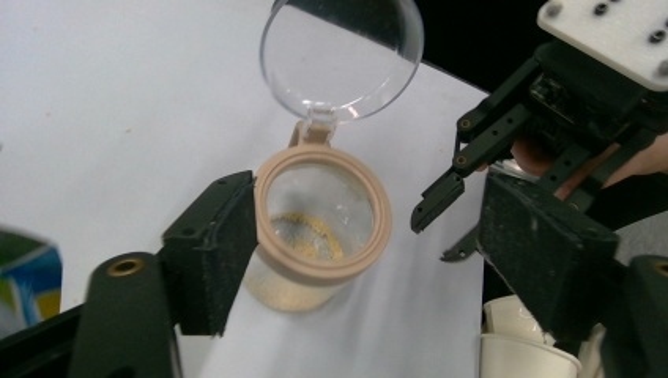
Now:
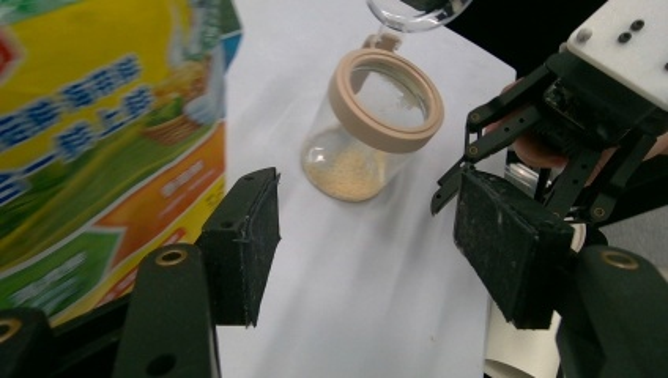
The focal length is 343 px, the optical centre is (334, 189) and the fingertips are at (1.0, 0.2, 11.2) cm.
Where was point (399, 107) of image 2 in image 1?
[344, 213]
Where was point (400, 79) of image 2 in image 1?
[341, 175]
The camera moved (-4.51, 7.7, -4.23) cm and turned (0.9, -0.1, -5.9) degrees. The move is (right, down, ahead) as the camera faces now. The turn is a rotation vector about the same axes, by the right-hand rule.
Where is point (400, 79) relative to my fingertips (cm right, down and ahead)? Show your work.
In image 1: (341, 175)
Lens distortion: small
Without the rotation = (341, 175) rotated by (-0.9, 0.1, 5.9) degrees = (343, 181)
Disparity in y = 181 − 79 = 102 px
Pixels from centre = 181 − 189 = -8 px
Depth = (focal length × move down − pixels from centre × move ahead) ÷ disparity = (343 × 7.7 − (-8) × (-4.23)) ÷ 102 = (2641.1 − 33.84) ÷ 102 = 2607.26 ÷ 102 = 25.6 cm
Right of the camera = (x − centre x) × depth ÷ focal length = (400 − 334) × 25.6 ÷ 343 = 4.9 cm
Down from the camera = (y − centre y) × depth ÷ focal length = (79 − 189) × 25.6 ÷ 343 = -8.2 cm
Offset = (right, down, depth) − fingertips = (4.9, -8.2, 25.6) − (1.0, 0.2, 11.2) = (3.9, -8.4, 14.4) cm
Would the fingertips close on that exact spot? no
